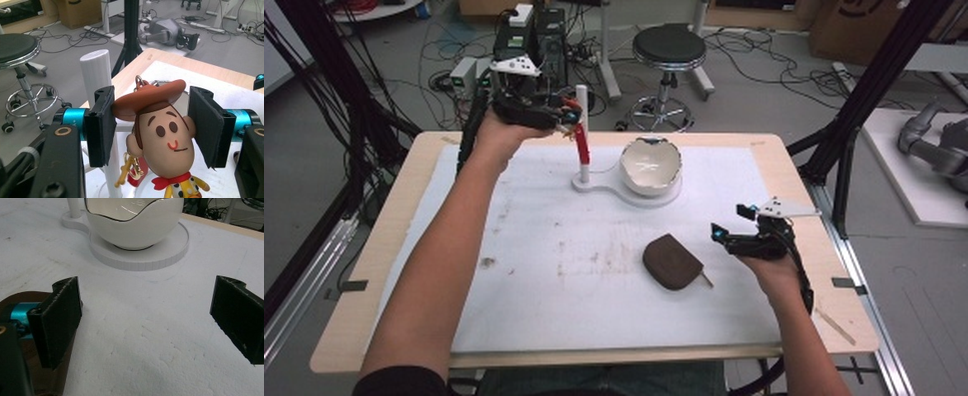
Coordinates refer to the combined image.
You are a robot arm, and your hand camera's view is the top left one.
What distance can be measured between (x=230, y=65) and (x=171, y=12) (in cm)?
167.4

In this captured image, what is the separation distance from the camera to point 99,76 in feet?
0.40

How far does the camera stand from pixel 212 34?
2.39 metres

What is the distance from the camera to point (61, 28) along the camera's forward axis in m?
2.41

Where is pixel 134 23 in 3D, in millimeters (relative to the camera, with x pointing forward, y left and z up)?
(1313, -16, 555)

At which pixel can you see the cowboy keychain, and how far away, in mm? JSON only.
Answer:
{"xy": [163, 136], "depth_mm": 83}

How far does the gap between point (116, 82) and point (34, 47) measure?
0.64 metres

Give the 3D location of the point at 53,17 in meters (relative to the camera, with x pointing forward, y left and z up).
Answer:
(2.507, 1.096, 1.133)

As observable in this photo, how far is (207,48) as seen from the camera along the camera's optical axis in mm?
2092

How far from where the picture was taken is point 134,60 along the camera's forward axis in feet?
2.13

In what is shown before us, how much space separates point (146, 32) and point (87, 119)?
7.232ft

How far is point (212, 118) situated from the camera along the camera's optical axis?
7.8cm

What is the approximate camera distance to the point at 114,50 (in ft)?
6.57

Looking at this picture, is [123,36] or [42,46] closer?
[42,46]

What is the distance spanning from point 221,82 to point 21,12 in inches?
102.83

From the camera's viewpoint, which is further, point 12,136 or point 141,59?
point 12,136

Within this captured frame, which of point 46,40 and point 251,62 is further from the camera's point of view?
point 46,40

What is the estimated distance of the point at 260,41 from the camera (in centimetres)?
228.9
